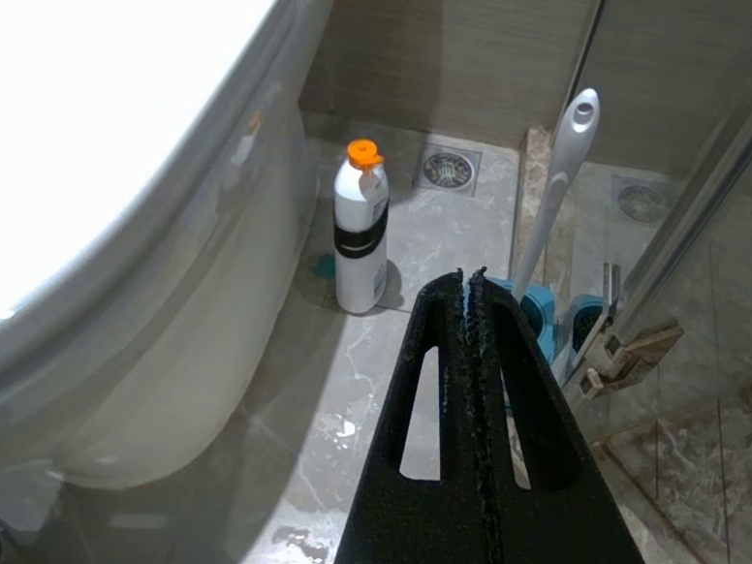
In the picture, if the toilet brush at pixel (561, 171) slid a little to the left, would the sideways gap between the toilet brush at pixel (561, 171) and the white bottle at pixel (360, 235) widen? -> no
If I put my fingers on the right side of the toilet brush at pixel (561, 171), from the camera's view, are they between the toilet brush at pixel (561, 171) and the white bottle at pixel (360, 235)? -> no
